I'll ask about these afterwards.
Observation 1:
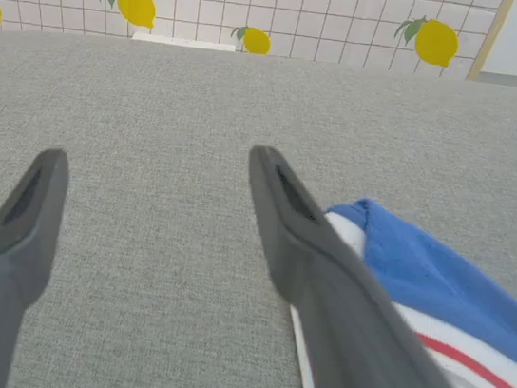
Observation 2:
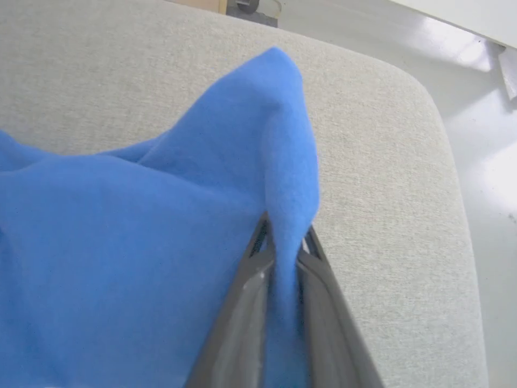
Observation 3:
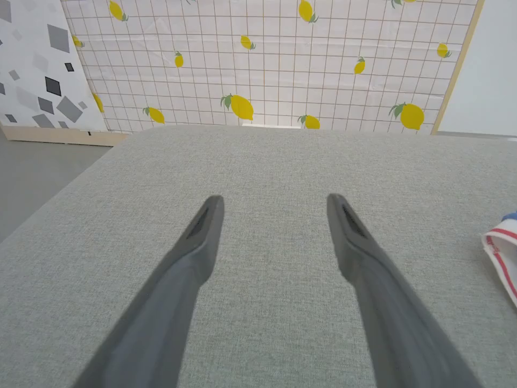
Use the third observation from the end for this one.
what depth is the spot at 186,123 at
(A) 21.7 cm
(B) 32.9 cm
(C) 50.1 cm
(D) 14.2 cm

B

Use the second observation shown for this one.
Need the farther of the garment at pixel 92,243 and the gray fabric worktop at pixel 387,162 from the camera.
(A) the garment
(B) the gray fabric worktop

B

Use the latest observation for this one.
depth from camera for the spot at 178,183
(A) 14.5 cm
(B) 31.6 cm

B

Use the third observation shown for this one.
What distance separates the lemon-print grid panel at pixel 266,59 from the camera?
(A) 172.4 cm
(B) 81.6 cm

B

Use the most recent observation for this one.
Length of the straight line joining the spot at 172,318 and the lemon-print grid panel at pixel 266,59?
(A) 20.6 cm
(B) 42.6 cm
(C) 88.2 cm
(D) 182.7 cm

C

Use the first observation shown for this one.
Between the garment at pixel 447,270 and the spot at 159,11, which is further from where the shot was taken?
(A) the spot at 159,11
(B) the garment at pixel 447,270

A

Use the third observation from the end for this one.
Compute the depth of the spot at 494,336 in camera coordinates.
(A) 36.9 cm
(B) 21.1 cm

B

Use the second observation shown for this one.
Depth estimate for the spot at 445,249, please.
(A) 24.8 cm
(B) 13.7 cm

A

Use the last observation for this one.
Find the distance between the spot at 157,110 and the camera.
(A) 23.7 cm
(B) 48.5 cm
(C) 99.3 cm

C

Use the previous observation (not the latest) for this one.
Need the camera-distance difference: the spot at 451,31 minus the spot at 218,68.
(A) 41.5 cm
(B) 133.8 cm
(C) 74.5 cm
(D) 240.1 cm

C

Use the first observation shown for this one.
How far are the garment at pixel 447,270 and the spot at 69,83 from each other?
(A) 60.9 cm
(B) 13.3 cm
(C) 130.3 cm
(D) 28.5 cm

D

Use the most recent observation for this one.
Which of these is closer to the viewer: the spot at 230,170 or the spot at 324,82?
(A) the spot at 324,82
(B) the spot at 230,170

B

